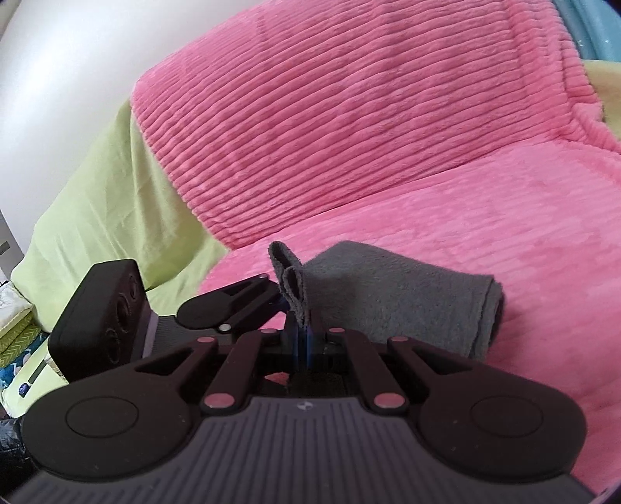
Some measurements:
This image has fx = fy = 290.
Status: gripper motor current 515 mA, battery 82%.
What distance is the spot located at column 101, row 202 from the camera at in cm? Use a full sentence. The camera sees the spot located at column 101, row 202 at a depth of 60.5cm.
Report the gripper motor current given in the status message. 515 mA
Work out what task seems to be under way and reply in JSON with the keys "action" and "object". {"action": "gripping or folding", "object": "grey cloth"}
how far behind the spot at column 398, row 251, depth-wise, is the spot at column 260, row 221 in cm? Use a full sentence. In this image, the spot at column 260, row 221 is behind the spot at column 398, row 251 by roughly 20.0cm.
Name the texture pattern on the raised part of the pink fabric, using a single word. Ribbed
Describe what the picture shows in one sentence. A black robotic gripper is at a dark grey cloth lying on soft pink fabric, with pale green fabric to the left and a white wall behind.
